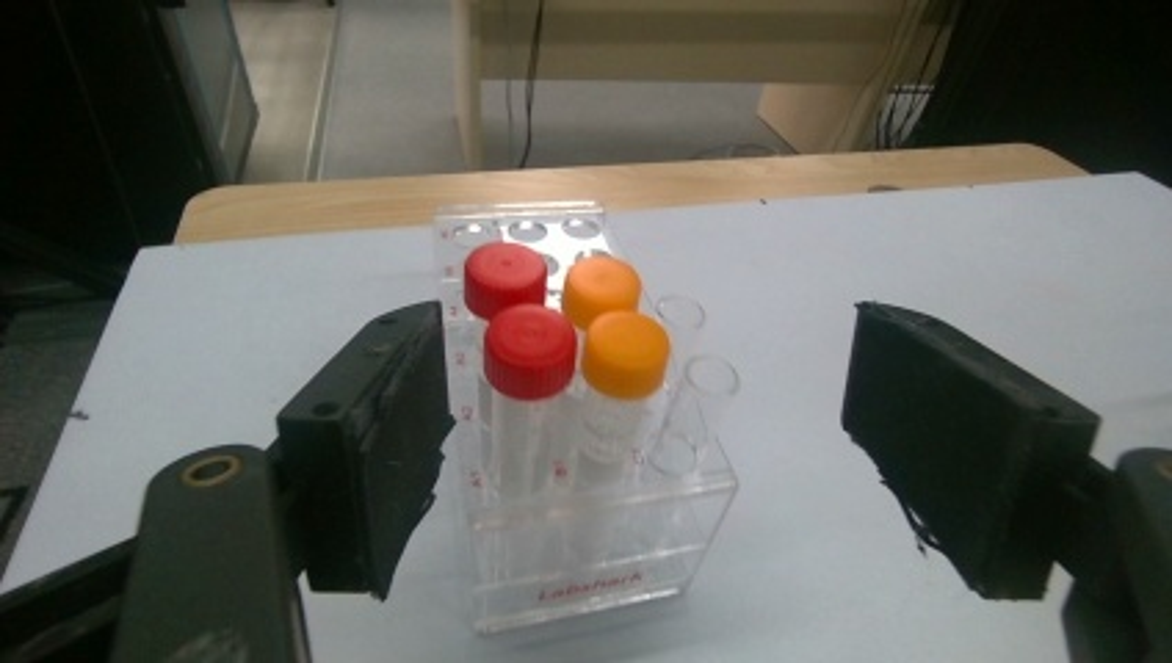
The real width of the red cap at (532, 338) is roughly 2.0 centimeters.
